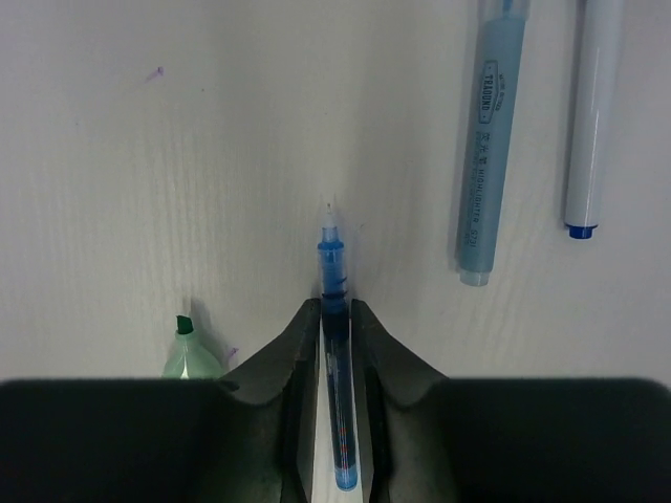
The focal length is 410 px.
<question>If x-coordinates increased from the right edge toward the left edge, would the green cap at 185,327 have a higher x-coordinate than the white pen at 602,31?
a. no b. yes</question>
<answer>b. yes</answer>
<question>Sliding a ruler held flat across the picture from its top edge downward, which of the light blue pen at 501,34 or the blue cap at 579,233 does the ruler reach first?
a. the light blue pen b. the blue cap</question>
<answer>a. the light blue pen</answer>
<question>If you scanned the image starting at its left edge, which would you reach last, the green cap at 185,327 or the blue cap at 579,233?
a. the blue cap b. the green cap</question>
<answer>a. the blue cap</answer>
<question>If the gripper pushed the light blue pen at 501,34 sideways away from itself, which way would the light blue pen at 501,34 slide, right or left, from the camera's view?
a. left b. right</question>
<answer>b. right</answer>
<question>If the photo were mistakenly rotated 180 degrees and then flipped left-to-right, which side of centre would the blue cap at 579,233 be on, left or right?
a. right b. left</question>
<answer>a. right</answer>
